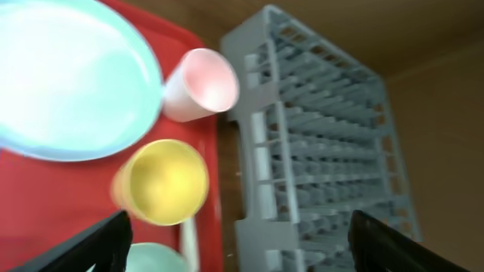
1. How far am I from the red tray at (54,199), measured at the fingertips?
About 9 inches.
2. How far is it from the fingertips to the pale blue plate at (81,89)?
About 10 inches.
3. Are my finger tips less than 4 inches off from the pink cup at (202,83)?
Nope.
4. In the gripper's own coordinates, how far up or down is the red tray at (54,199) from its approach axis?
Down 3 inches.
